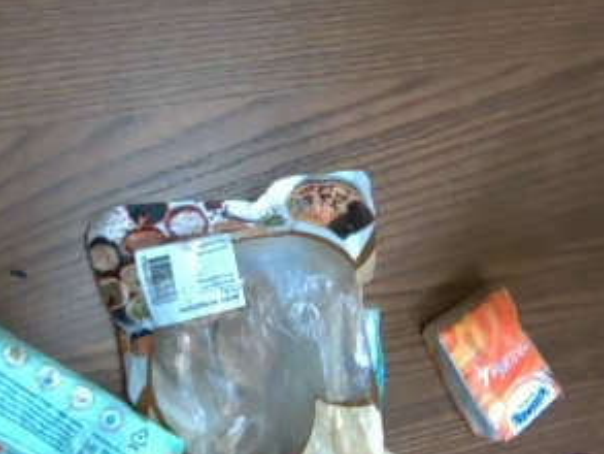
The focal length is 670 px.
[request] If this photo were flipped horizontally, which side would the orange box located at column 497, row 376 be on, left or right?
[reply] Left.
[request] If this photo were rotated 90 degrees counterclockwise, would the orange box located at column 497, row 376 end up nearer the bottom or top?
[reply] Top.
